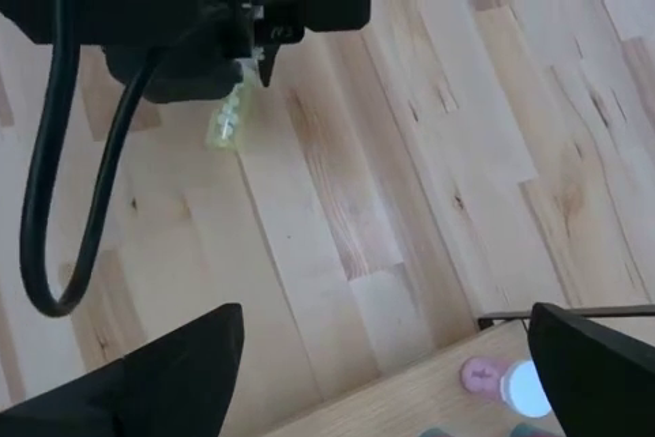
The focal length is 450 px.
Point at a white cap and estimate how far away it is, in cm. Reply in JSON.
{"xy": [524, 396], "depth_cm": 21.0}
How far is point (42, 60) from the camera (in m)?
0.301
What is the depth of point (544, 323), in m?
0.100
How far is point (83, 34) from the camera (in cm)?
13.8
